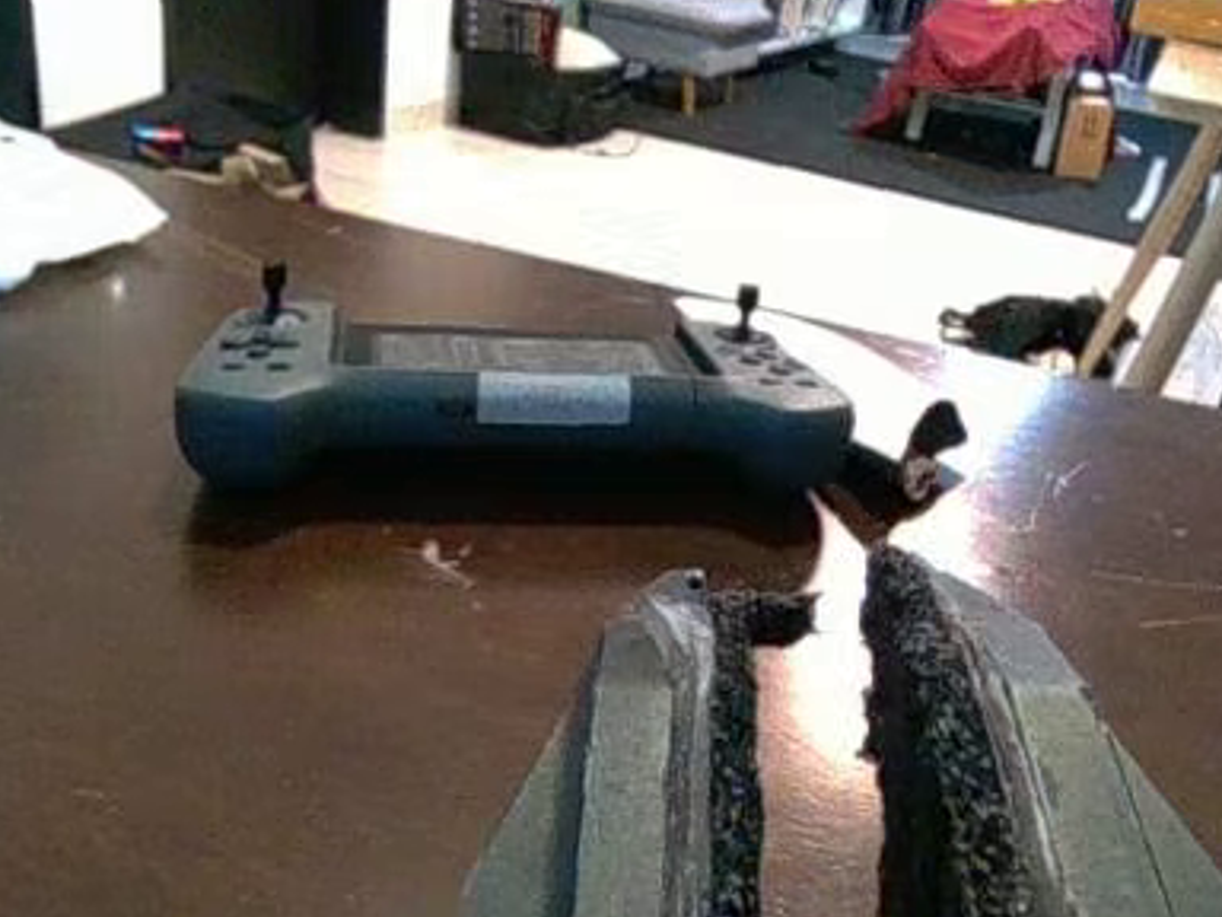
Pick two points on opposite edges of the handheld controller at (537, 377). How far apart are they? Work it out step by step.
True size ≈ 19.7 cm
Edges: (182, 377), (819, 377)
Apparent size = 819 − 182 = 637 px
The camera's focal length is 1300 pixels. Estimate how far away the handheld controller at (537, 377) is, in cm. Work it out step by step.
Distance = focal length × true size ÷ apparent size = 1300 × 19.7 ÷ 637 = 40.2 cm
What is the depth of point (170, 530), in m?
0.376
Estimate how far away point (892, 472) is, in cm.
43.3
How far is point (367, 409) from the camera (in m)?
0.382
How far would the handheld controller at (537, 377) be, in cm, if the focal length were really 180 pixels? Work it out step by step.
Distance = focal length × true size ÷ apparent size = 180 × 19.7 ÷ 637 = 5.6 cm
